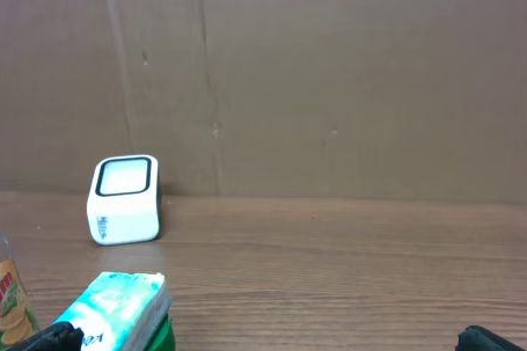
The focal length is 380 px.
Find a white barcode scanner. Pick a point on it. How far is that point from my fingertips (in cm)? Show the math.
Where the fingertips would meet: at (277, 344), depth ≈ 9.5 cm
White barcode scanner: at (123, 206), depth ≈ 49.1 cm
Forward = object depth - fingertip depth = 49.1 - 9.5 = 39.6 cm
Right of the fingertips ≈ -20.3 cm
Down from the fingertips ≈ -3.5 cm
Distance = sqrt(forward^2 + right^2 + down^2) = sqrt(39.6^2 + (-20.3)^2 + (-3.5)^2) = 44.6 cm
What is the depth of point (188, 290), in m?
0.416
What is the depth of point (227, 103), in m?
0.586
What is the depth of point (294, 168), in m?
0.616
